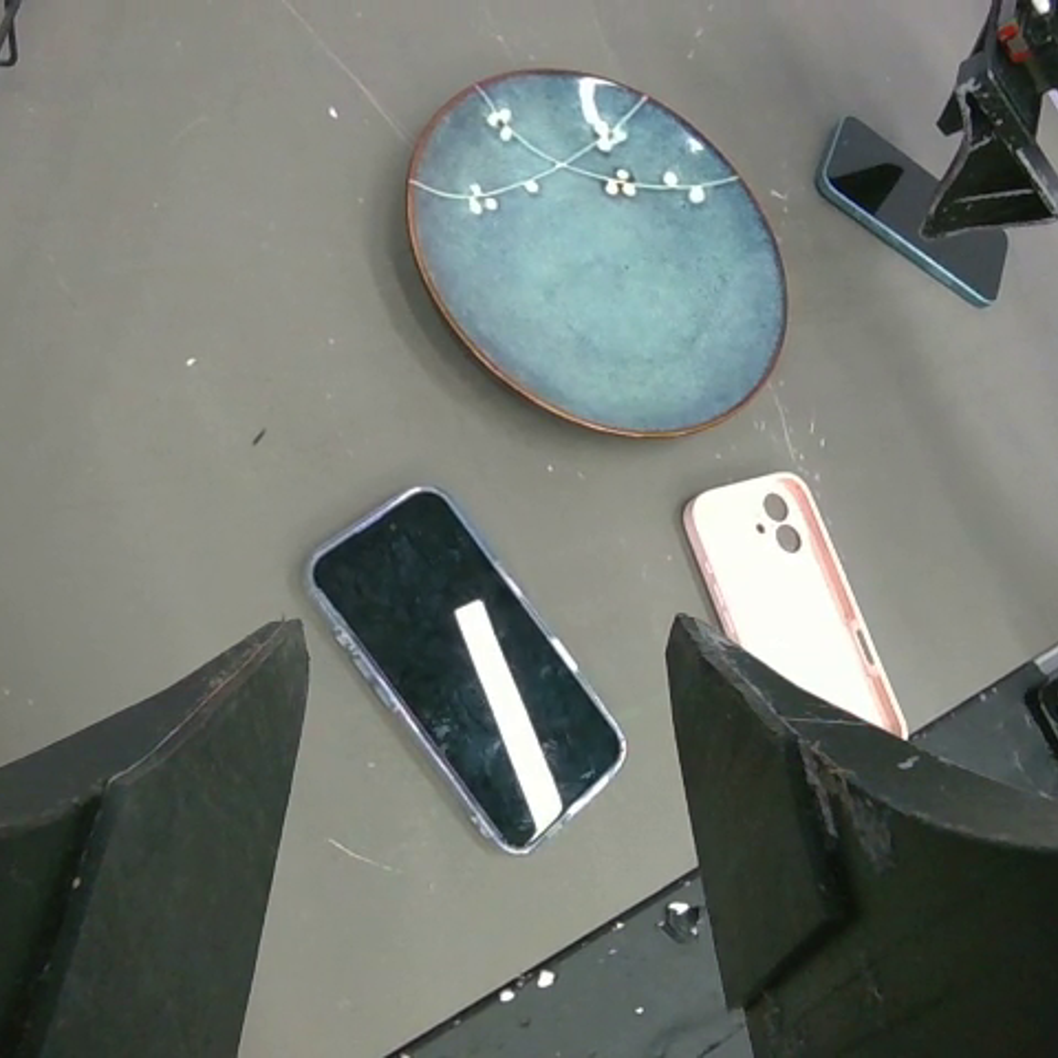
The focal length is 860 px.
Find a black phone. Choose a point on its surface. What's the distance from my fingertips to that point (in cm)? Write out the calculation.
Where the fingertips would meet: pixel (484, 641), depth ≈ 14.9 cm
Black phone: pixel (867, 175), depth ≈ 55.3 cm
Ahead = object depth − fingertip depth = 55.3 − 14.9 = 40.4 cm
Right of the fingertips ≈ 25.1 cm
Down from the fingertips ≈ -24.9 cm
Total distance = √(ahead² + right² + down²) = √(40.4² + 25.1² + (-24.9)²) = 53.7 cm
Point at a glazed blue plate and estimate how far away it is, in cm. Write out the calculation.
Pixel: (596, 254)
Edge pixels: (448, 104), (744, 400)
Apparent span = √((744 − 448)² + (400 − 104)²) = 419 px
True span ≈ 20.8 cm
Depth = focal length × true span / apparent span = 860 × 20.8 / 419 = 42.7 cm
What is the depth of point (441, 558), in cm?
36.7
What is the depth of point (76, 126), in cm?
37.8
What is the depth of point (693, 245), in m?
0.468
